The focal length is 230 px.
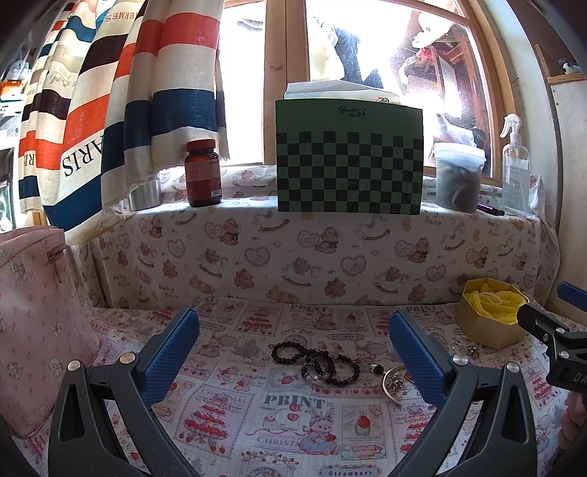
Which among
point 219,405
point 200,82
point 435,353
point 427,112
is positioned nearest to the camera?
point 435,353

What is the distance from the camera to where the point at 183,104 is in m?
0.240

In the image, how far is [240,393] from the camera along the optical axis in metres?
0.173

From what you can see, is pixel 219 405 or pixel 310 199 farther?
pixel 310 199

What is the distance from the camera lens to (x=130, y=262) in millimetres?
346

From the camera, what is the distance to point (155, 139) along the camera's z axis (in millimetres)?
244

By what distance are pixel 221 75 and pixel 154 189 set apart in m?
0.244

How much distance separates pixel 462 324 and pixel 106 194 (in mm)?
519

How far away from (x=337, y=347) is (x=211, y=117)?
0.365 metres

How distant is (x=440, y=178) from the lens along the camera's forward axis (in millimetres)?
296

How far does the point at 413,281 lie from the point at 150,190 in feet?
1.569

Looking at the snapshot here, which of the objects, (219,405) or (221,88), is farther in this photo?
(221,88)

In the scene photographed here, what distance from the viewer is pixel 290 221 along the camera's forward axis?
0.288 metres

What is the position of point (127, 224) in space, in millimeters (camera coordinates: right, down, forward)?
(-290, -37, 321)

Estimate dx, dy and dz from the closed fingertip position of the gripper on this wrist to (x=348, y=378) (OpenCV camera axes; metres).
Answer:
(0.057, 0.098, 0.061)

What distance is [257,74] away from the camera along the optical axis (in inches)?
15.29

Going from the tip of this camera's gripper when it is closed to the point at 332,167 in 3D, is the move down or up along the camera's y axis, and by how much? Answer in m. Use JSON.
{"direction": "up", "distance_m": 0.120}

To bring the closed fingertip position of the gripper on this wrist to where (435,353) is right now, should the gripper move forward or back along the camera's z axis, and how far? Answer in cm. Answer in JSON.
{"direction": "back", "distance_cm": 6.5}

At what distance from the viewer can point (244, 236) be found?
0.301m

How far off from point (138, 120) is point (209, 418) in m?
0.341

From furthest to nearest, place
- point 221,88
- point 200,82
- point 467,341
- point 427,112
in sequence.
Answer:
point 427,112 > point 221,88 > point 200,82 > point 467,341

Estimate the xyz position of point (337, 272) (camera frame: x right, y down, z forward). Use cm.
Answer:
(6.4, 3.7, 30.8)

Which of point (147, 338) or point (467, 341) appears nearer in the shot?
point (467, 341)

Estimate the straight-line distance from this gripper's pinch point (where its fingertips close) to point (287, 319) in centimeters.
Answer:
17.6

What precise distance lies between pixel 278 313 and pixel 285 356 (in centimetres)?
9.1

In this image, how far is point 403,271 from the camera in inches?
11.61

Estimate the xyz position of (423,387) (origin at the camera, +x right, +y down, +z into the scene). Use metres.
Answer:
(0.050, 0.055, 0.063)
